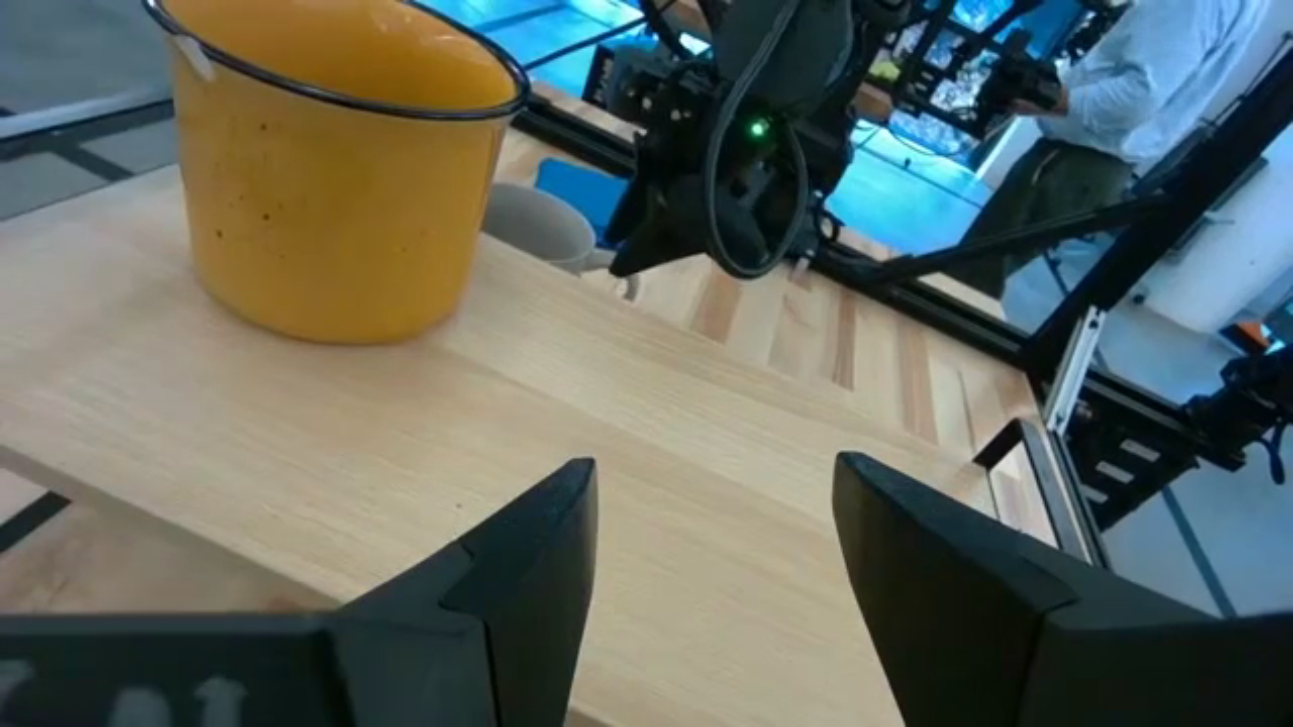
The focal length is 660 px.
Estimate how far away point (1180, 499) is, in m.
2.860
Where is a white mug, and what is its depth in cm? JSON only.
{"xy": [536, 223], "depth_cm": 51.1}
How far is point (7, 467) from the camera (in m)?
0.180
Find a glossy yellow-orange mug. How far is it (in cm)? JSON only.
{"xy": [348, 99], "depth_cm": 17.8}
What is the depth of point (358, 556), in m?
0.187
